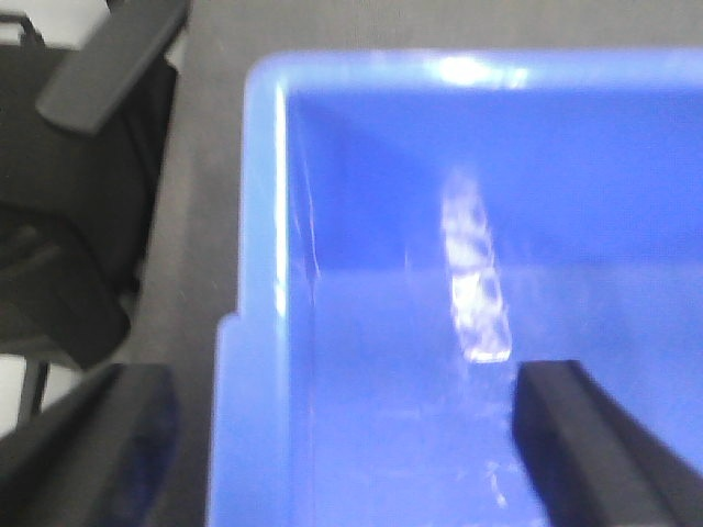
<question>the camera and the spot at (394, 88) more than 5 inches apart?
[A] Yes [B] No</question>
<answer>A</answer>
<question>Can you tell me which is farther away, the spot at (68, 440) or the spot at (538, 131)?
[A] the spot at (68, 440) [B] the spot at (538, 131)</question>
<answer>B</answer>
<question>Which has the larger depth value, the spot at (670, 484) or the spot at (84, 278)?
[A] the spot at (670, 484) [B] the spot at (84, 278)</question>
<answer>B</answer>
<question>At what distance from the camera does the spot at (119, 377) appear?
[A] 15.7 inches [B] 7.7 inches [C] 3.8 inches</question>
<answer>C</answer>
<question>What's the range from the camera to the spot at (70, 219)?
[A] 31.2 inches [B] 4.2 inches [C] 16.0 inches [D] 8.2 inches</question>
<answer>A</answer>
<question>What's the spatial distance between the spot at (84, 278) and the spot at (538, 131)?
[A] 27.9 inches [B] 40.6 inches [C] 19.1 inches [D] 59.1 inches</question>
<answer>A</answer>
